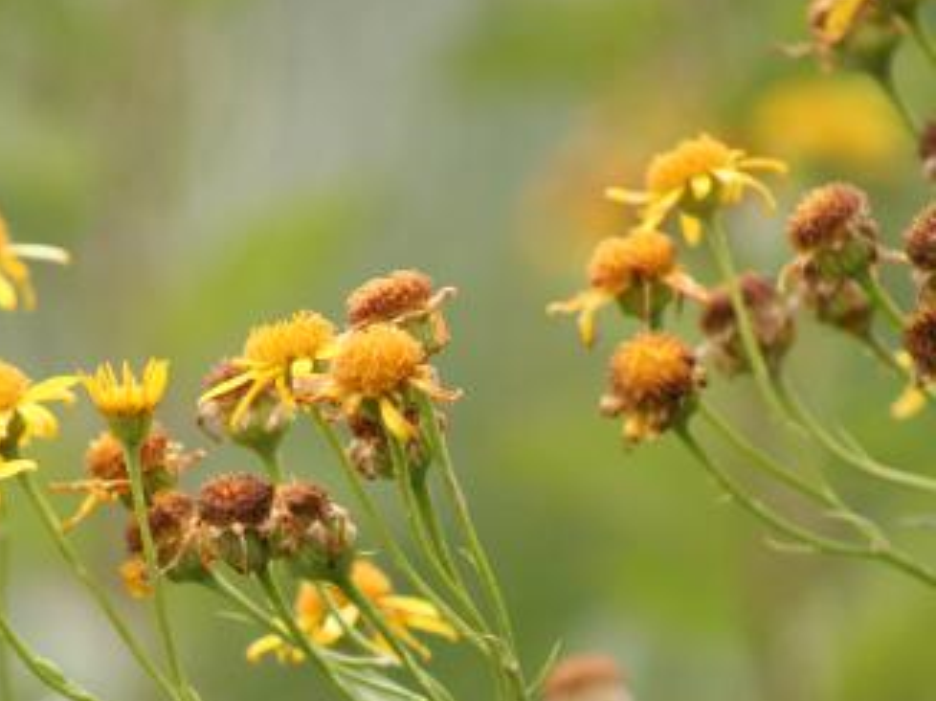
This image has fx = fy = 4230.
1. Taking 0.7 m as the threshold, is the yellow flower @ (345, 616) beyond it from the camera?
no
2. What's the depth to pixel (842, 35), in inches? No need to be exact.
22 in
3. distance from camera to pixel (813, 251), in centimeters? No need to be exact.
52 cm
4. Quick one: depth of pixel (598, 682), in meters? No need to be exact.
0.60 m
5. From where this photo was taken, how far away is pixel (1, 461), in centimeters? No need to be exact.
50 cm
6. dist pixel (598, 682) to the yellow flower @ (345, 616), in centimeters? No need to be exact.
7 cm
